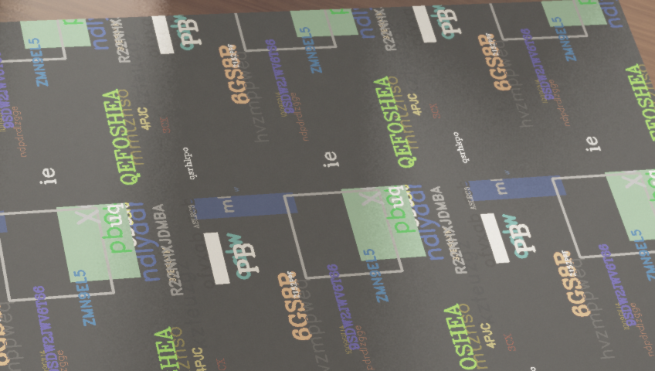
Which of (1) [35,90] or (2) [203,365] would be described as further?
(1) [35,90]

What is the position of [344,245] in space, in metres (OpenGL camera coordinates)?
(0.005, -0.019, -0.702)

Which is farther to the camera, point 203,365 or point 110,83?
point 110,83

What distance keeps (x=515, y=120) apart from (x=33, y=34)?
164 mm

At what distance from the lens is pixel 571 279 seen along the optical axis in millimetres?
712

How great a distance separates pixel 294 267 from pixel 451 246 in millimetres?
54

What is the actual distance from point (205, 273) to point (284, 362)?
3.9cm

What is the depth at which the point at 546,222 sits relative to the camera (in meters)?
0.725

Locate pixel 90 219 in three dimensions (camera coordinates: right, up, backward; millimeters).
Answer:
(-74, -10, -688)

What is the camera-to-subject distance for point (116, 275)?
0.677 metres

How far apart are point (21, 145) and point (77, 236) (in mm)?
38

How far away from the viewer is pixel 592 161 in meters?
0.745

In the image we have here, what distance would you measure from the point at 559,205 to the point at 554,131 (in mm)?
32

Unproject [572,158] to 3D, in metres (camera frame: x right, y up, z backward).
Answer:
(0.083, 0.009, -0.744)

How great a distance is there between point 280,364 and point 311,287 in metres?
0.031

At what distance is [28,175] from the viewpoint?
69.3cm

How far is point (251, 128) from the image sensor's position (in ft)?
2.373

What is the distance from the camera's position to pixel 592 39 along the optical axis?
78.0 cm

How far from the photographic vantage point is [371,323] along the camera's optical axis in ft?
2.249

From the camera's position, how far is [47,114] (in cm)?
71.0

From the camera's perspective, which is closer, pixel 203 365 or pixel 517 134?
pixel 203 365
